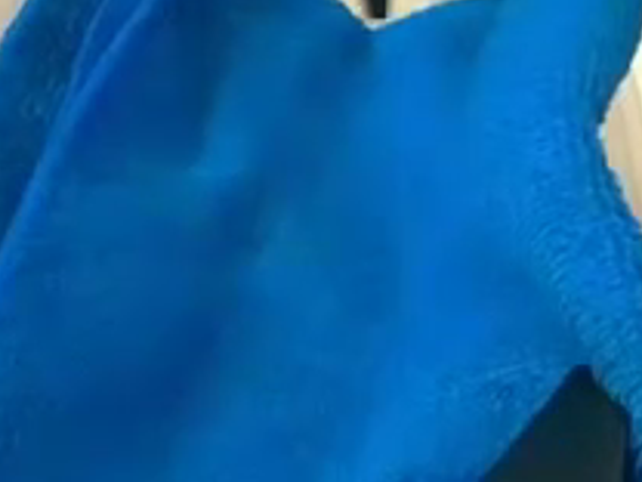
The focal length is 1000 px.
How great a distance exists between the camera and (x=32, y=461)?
14.1 cm

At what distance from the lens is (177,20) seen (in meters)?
0.186

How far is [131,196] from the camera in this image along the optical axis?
169 mm

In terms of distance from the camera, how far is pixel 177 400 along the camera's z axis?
0.509ft

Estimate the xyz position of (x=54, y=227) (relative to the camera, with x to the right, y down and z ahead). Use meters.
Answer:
(-0.038, -0.002, 0.160)

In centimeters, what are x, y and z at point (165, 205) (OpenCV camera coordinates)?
(-2.4, -0.6, 17.1)

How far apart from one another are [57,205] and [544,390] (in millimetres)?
86

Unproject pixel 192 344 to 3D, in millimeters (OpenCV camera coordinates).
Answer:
(-18, 16, 161)

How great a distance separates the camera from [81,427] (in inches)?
5.78

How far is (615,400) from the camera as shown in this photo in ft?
0.309

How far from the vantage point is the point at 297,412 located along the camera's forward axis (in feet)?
0.515

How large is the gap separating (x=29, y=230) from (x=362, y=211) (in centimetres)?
5.3

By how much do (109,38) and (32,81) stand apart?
1.6 cm

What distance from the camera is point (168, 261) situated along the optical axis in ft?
0.544

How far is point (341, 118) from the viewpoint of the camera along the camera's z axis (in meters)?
0.193
